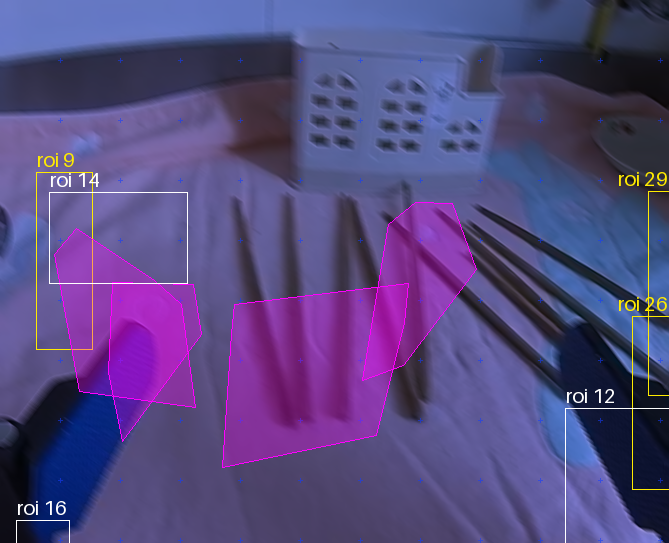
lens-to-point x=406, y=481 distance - 10.4in.
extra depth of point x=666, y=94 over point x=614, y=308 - 11.1in.
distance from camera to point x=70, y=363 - 11.8in.
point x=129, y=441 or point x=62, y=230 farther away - Point x=62, y=230.
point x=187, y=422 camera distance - 11.1in.
